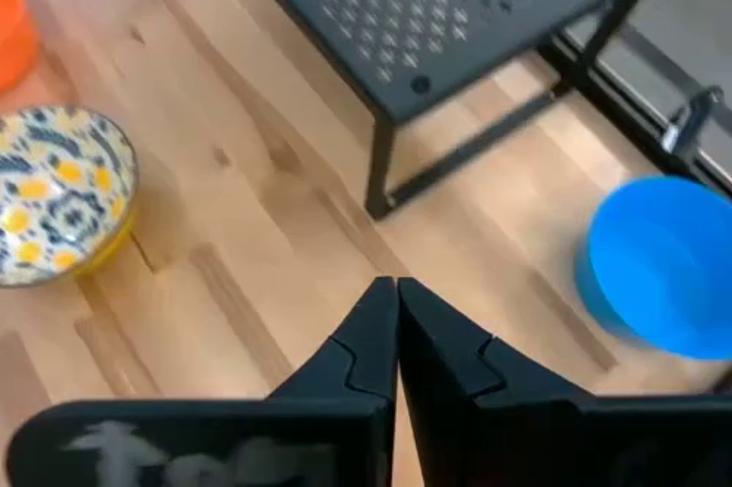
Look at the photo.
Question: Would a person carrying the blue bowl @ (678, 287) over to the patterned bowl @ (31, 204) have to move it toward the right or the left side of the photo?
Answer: Left

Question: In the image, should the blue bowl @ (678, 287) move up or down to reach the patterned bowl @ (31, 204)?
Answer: Up

